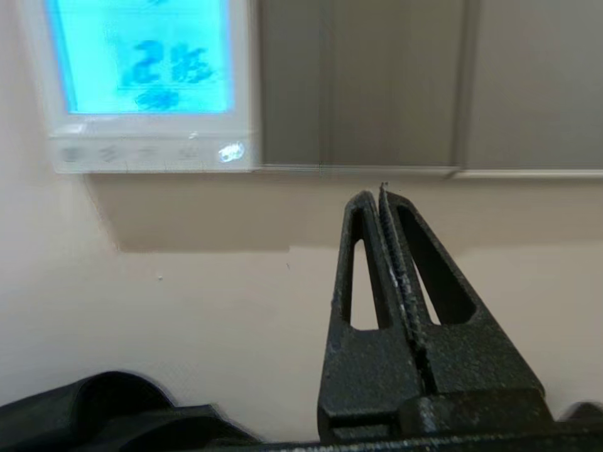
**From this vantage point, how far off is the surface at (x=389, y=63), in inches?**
Roughly 6.4 in.

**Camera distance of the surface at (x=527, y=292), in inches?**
The surface at (x=527, y=292) sits about 8.5 in away.

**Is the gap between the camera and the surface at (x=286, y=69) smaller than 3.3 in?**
no

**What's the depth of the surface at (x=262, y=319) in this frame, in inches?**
8.7 in or so.

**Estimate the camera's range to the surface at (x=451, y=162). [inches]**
I'd say 7.0 in.

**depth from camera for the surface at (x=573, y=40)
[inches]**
That's 6.2 in.

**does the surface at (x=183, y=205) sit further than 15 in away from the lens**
no

